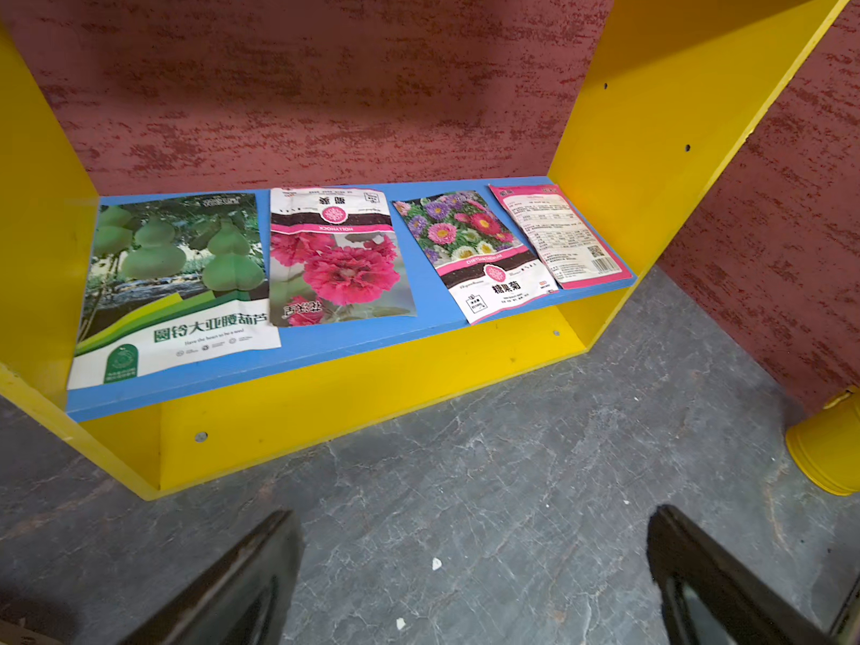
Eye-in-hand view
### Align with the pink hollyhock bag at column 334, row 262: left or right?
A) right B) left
B) left

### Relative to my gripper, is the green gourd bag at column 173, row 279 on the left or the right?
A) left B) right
A) left

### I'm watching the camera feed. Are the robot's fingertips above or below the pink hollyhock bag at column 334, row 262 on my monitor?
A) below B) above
A) below

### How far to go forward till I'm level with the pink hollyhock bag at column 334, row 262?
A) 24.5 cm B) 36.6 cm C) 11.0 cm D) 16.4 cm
A) 24.5 cm

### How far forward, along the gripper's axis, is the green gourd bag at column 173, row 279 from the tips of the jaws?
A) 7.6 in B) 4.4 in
A) 7.6 in

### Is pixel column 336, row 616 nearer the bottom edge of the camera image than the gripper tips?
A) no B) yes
B) yes

